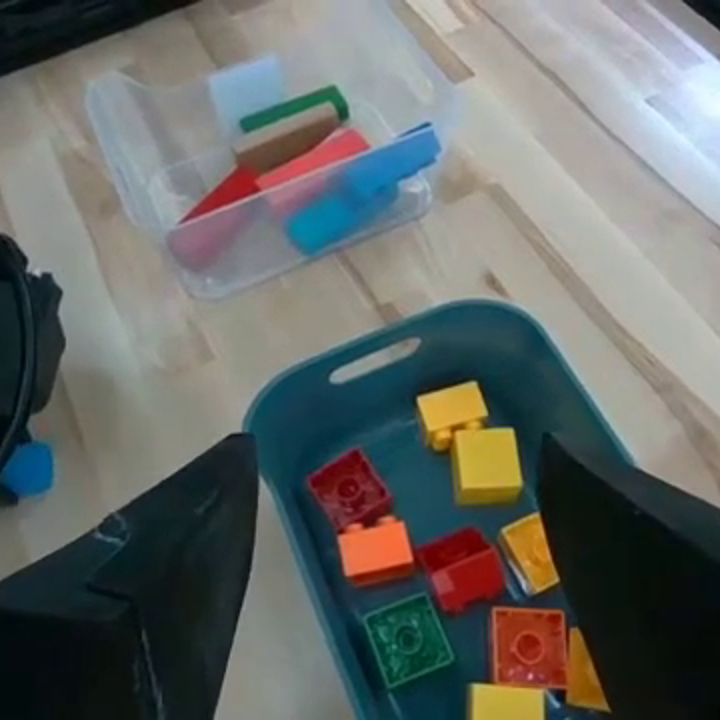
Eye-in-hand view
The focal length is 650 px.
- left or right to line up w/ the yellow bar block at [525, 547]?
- Right, as far as I can tell.
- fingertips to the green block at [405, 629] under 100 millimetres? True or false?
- False
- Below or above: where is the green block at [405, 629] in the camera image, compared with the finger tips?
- The green block at [405, 629] appears below the finger tips in the camera image.
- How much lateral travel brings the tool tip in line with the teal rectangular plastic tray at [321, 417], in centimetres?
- My estimate is 2.5 centimetres left.
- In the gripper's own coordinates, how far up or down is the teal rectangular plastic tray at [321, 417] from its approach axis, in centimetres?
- Move 8.7 centimetres down.
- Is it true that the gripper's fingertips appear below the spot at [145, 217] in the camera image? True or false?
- True.
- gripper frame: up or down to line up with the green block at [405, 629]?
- It's down in the gripper's frame.
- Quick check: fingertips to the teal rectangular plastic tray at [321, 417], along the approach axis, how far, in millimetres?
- The teal rectangular plastic tray at [321, 417]: 196 millimetres.
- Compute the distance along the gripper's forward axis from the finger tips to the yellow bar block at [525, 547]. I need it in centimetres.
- 16.1 centimetres in the pointing direction.
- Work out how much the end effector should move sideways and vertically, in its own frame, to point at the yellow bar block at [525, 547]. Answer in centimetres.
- It's 7.2 centimetres right and 13.7 centimetres down.
